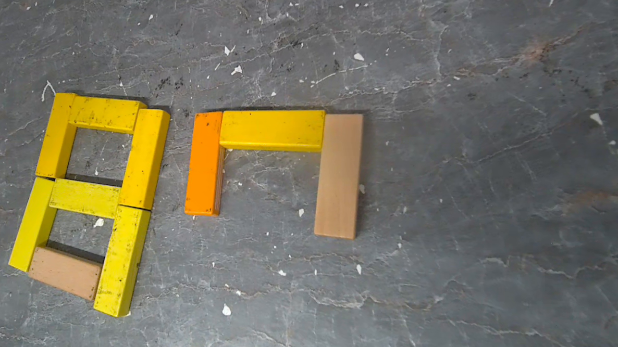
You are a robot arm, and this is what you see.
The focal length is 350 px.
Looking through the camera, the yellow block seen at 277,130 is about 29.1 centimeters away.
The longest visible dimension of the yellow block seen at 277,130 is 8.9 centimeters.
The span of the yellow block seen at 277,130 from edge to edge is 3.2 centimeters.
